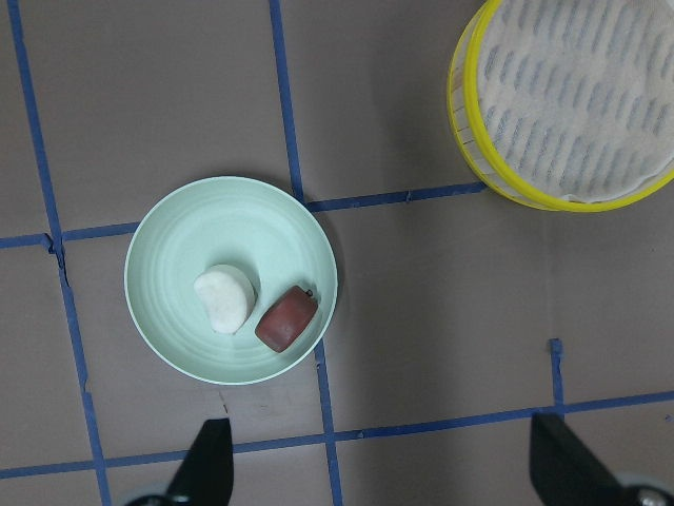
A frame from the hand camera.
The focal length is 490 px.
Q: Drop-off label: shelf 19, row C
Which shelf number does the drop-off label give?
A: Shelf 19
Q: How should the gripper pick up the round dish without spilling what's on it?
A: Grip the rim and keep it level.
Q: Taking the white bun @ column 225, row 297 as the closer one, how much farther is the surface at column 630, row 444 in metres? Digits only.
A: 0.091
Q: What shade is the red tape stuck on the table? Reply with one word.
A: Blue
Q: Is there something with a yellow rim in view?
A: Yes, at the top right.
